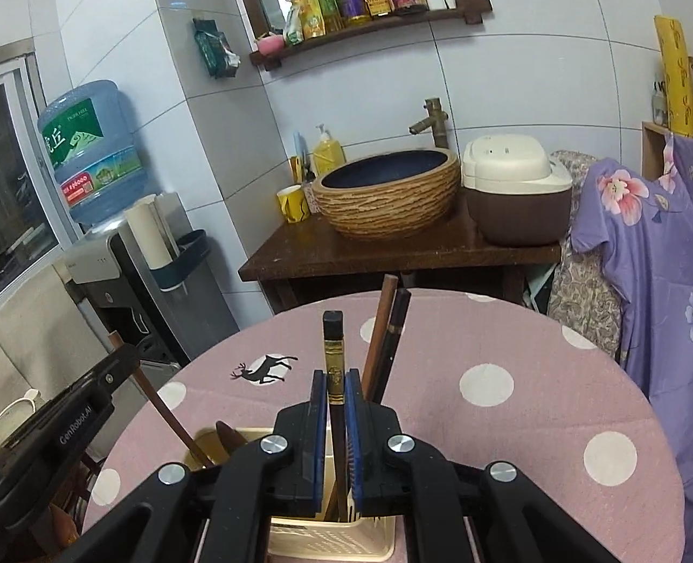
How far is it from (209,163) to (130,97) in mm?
353

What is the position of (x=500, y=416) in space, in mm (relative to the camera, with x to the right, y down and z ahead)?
(178, 152, 329)

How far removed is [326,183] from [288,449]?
2.812 ft

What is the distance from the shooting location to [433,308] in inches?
20.66

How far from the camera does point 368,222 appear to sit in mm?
724

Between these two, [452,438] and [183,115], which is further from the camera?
[183,115]

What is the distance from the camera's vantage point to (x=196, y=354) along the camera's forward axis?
903 millimetres

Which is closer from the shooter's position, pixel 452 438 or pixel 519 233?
pixel 452 438

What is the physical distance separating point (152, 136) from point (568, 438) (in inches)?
43.04

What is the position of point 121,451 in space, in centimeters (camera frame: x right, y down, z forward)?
(-36.5, 27.4, 39.3)

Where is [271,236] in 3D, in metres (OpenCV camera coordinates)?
(-0.233, -0.143, 1.016)

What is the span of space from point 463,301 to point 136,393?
112.3 centimetres

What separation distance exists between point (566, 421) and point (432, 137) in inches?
35.83

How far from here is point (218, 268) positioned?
0.97m

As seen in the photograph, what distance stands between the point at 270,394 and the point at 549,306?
24.09 inches

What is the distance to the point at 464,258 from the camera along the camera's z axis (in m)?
0.66

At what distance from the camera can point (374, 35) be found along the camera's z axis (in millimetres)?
811

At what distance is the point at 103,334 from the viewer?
0.88m

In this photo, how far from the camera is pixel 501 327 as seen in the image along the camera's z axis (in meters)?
0.45

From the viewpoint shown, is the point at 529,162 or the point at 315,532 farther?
the point at 529,162

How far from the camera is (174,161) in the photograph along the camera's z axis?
790 mm

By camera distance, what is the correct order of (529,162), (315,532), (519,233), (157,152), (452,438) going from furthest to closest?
(157,152) > (519,233) > (529,162) > (452,438) > (315,532)

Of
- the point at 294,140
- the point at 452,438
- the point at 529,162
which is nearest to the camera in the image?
the point at 452,438
